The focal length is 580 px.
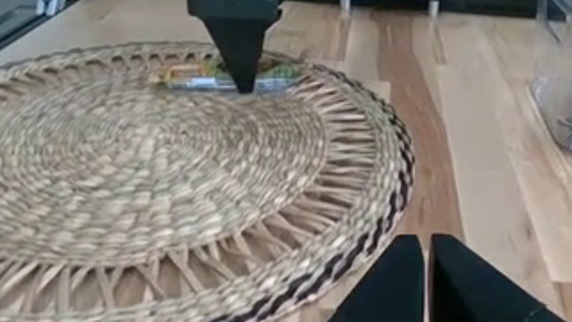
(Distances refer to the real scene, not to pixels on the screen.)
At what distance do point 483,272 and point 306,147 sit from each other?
32.7 cm

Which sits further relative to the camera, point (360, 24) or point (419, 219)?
point (360, 24)

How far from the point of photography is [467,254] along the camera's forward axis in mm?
91

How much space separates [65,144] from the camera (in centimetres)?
41.3

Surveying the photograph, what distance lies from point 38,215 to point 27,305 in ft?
0.234

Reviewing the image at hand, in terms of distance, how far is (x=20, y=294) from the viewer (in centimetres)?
29.3

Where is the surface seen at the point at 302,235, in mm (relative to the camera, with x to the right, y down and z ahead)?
(10, 41, 327)

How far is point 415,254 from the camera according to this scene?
9.3 centimetres

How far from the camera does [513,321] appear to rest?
0.067 metres

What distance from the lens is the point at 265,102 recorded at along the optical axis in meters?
0.466

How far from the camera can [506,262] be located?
31.5 centimetres

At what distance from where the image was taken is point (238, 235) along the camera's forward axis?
12.91 inches

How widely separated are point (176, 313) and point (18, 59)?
368mm

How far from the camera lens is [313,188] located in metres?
0.365

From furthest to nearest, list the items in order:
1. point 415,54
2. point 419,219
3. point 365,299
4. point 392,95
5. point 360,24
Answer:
point 360,24, point 415,54, point 392,95, point 419,219, point 365,299

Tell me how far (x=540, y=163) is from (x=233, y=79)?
245mm

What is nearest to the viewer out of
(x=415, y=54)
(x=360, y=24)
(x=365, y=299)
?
(x=365, y=299)

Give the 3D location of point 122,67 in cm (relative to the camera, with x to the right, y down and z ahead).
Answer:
(-13.8, -8.1, 52.1)

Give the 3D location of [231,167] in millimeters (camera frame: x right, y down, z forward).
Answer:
(-34, 4, 387)

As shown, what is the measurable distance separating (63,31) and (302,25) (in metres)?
0.246

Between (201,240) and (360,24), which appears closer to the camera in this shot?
(201,240)

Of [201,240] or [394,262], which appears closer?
[394,262]

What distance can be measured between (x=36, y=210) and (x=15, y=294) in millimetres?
68
